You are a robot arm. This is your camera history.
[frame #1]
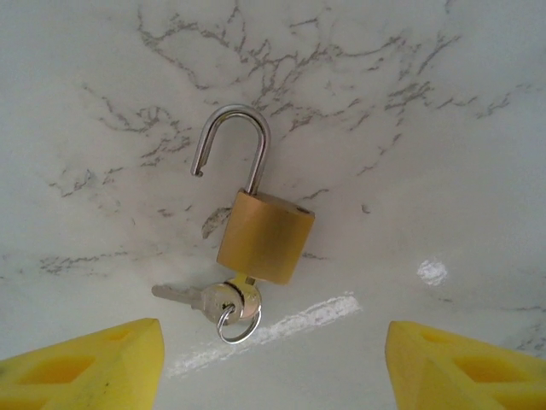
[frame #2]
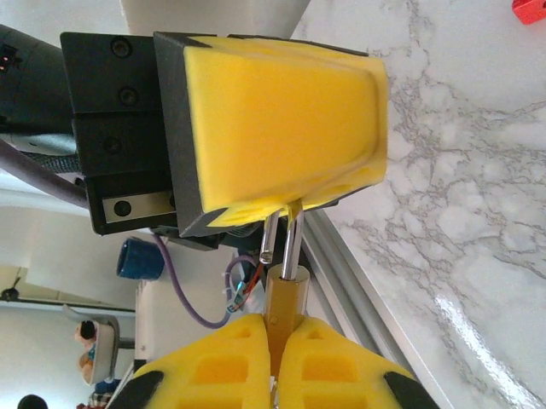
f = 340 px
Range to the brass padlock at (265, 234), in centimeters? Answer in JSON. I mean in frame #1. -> {"value_cm": 10.0}
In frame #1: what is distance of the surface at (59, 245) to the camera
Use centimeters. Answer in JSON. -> {"value_cm": 11.2}
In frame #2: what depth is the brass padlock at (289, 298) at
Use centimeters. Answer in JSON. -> {"value_cm": 8.8}
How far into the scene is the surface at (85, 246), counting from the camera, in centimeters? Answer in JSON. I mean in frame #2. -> {"value_cm": 170.7}
